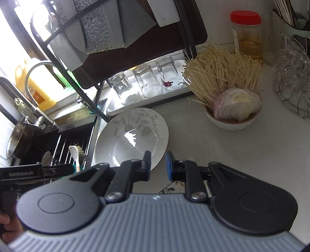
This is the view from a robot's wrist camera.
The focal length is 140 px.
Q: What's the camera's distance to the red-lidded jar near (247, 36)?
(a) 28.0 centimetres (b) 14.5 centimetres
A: a
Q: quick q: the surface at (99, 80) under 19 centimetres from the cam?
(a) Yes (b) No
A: b
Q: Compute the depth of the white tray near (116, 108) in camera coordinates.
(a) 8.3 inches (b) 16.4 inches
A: b
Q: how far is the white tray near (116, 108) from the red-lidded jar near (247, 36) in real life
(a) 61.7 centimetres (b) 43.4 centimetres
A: b
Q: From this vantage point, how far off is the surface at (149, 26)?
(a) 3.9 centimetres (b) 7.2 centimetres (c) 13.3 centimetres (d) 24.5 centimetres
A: d
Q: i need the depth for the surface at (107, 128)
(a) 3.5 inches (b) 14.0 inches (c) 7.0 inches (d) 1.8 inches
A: b
